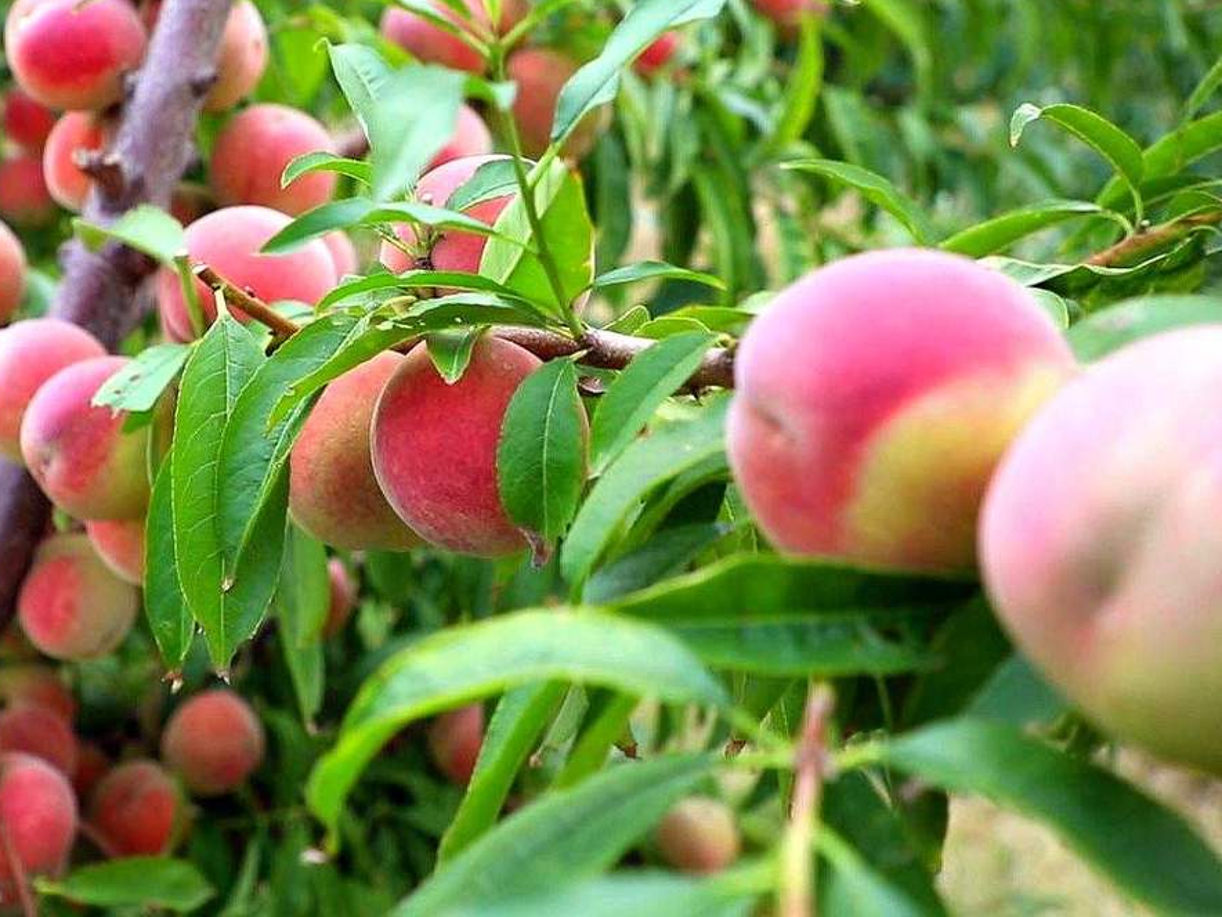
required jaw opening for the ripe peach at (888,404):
68 mm.
